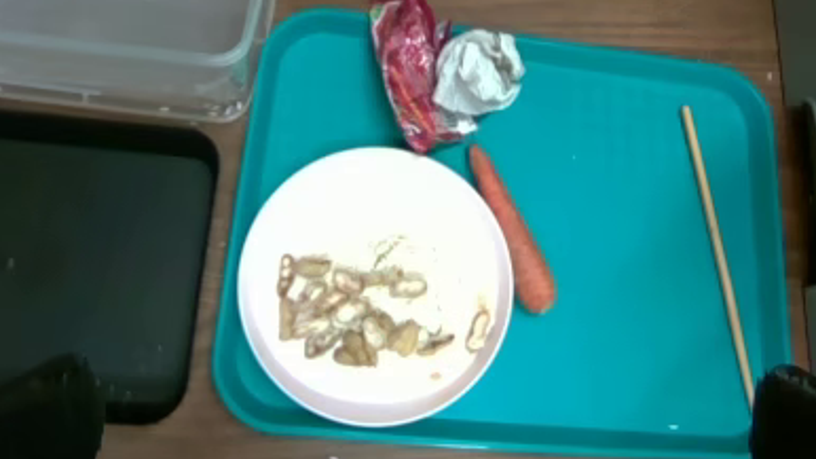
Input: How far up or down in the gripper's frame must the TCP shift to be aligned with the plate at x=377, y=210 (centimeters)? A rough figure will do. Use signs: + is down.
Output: 18
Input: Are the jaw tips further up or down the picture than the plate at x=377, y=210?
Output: down
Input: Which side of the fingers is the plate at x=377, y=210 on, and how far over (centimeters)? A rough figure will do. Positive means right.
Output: -4
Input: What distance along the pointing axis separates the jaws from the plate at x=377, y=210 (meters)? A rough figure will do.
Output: 0.35
